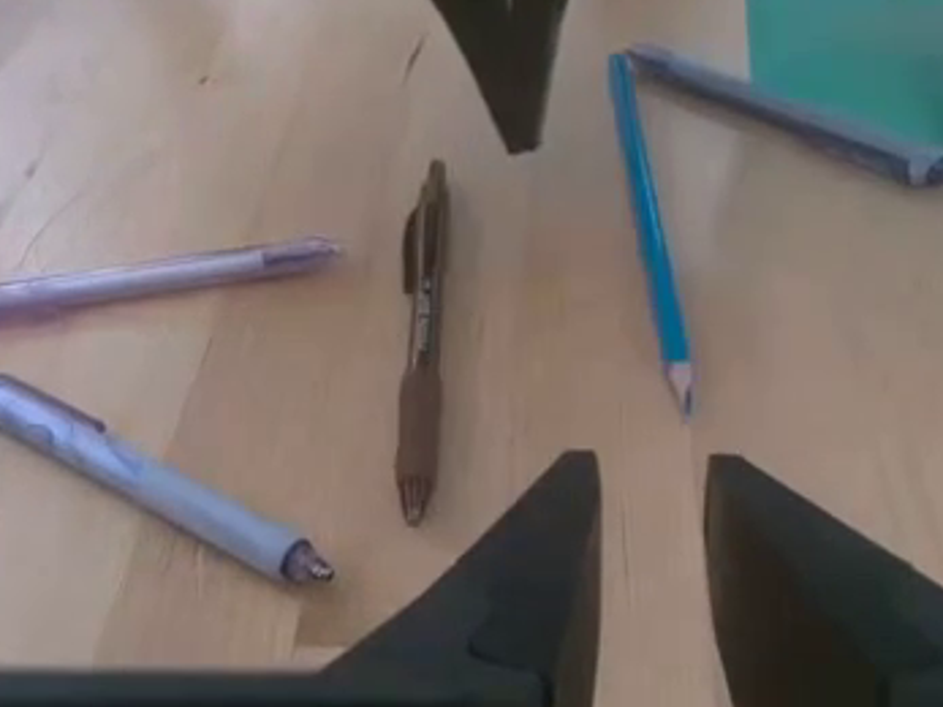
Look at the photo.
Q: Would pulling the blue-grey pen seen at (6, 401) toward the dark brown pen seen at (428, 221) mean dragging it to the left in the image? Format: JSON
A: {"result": "no"}
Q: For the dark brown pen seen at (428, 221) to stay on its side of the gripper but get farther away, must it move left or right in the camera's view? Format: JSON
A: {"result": "left"}
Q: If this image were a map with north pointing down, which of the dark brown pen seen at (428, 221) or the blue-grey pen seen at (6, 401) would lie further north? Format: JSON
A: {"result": "the blue-grey pen"}
